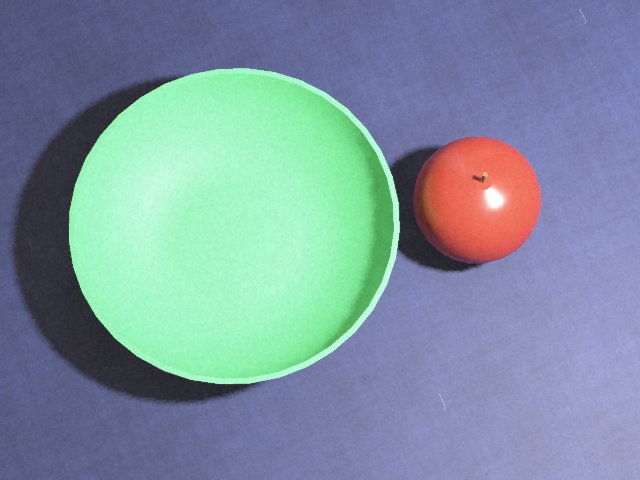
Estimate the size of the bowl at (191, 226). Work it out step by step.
True size ≈ 17.8 cm
Edges: (69, 226), (398, 226)
Size in pixels = 398 − 69 = 329 px
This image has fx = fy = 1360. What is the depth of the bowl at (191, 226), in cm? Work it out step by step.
Depth = focal length × true size / size in pixels = 1360 × 17.8 / 329 = 73.6 cm
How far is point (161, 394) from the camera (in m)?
0.756
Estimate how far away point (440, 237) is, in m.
0.735
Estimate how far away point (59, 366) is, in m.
0.761
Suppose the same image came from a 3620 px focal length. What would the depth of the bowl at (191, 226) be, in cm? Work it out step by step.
Depth = focal length × true size / size in pixels = 3620 × 17.8 / 329 = 195.9 cm
